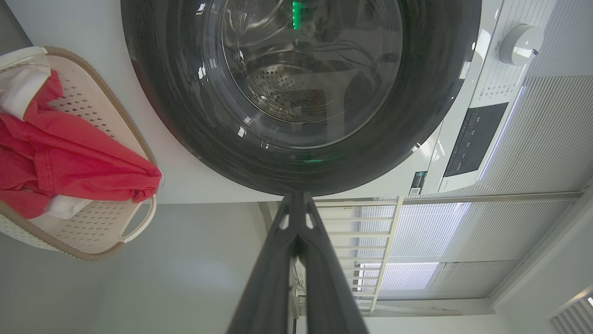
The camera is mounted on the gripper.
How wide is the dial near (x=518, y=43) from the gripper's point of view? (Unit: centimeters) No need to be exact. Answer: 5
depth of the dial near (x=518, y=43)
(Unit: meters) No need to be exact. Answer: 0.31
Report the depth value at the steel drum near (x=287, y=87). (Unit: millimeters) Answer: 399
